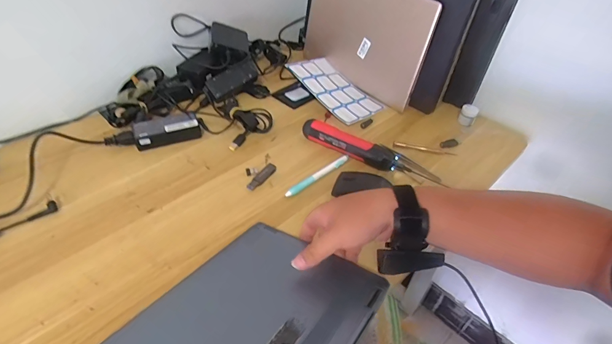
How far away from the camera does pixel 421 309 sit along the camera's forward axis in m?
1.088

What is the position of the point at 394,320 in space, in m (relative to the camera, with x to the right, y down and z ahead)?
(0.255, 0.427, 1.029)

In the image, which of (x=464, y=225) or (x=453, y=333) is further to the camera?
(x=453, y=333)

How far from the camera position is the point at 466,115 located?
2.214 feet

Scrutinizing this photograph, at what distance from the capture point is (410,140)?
63.4cm

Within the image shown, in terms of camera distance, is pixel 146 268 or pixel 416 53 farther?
pixel 416 53

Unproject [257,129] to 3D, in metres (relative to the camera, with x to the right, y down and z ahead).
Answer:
(-0.087, -0.075, 0.651)

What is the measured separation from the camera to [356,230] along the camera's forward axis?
37.2 cm

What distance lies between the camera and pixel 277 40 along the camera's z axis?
0.855m

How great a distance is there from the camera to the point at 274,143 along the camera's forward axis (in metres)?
0.637

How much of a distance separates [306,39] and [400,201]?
1.898 ft

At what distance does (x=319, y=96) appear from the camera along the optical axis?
708 mm

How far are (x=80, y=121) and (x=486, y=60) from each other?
0.723m

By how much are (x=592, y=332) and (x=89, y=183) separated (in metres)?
1.104

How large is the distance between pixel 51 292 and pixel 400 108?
63.8 centimetres

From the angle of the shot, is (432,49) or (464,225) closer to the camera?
(464,225)

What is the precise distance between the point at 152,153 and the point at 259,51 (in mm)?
369

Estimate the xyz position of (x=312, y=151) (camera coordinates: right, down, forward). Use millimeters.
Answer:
(12, -35, 622)

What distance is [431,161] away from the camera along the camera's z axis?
1.980 feet

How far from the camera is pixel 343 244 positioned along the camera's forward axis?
37.8 centimetres

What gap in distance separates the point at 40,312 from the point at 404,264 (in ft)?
1.312

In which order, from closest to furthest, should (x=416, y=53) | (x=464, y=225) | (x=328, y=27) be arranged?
(x=464, y=225)
(x=416, y=53)
(x=328, y=27)

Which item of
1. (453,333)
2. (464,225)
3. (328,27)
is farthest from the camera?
(453,333)
